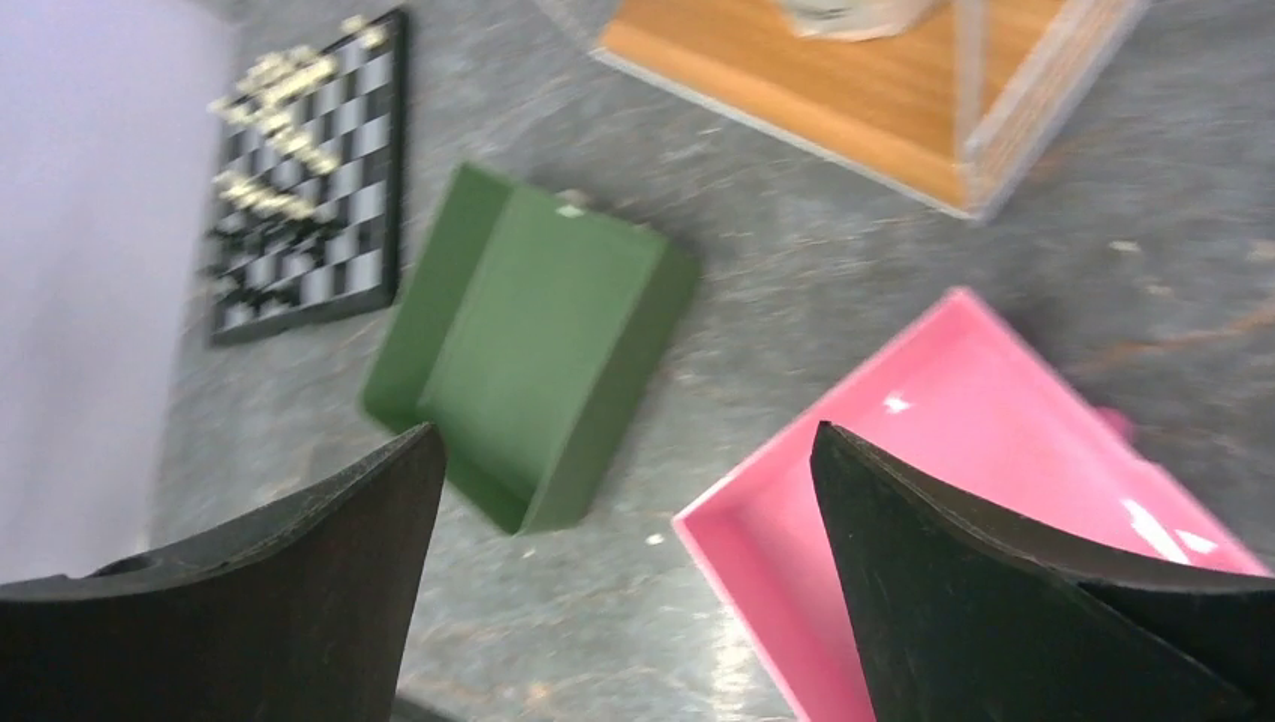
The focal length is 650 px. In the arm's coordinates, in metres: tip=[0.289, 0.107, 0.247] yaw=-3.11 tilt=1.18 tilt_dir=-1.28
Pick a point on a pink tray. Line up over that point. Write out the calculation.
Pink tray: at (953, 399)
Spot straight below the gripper: (856, 475)
Offset right in the image ≈ 0.051 m
Offset up in the image ≈ 0.036 m
Image right, in the arm's axes = (cos(yaw), sin(yaw)) = (cos(-3.11), sin(-3.11)) = (-1.000, -0.032)
Image up, in the arm's axes = (-sin(yaw), cos(yaw)) = (0.032, -1.000)
Move = offset right × image right + offset up × image up = 0.051 × (-1.000, -0.032) + 0.036 × (0.032, -1.000) = (-0.050, -0.038) m
Goal = tip + move = (0.289, 0.107) + (-0.050, -0.038) = (0.239, 0.069) m
Distance to move = √((-0.050)² + (-0.038)²) = 0.063 m
Already lined up (within 0.02 m)? 0.063 ≥ 0.02, so no
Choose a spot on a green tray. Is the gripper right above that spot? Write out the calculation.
Green tray: at (551, 289)
Spot straight below the gripper: (856, 475)
Offset right in the image ≈ -0.202 m
Offset up in the image ≈ 0.138 m
Image right, in the arm's axes = (cos(yaw), sin(yaw)) = (cos(-3.11), sin(-3.11)) = (-1.000, -0.032)
Image up, in the arm's axes = (-sin(yaw), cos(yaw)) = (0.032, -1.000)
Move = offset right × image right + offset up × image up = -0.202 × (-1.000, -0.032) + 0.138 × (0.032, -1.000) = (0.206, -0.132) m
Goal = tip + move = (0.289, 0.107) + (0.206, -0.132) = (0.495, -0.025) m
Distance to move = √(0.206² + (-0.132)²) = 0.245 m
Lined up (within 0.02 m)? 0.245 ≥ 0.02, so no
